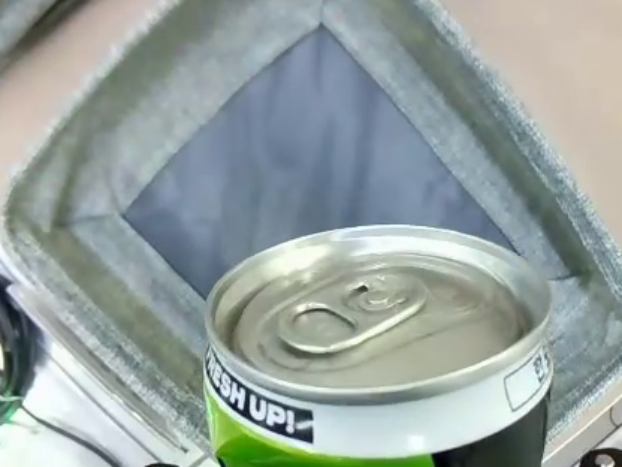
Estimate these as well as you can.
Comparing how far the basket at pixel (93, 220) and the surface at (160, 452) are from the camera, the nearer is the basket at pixel (93, 220).
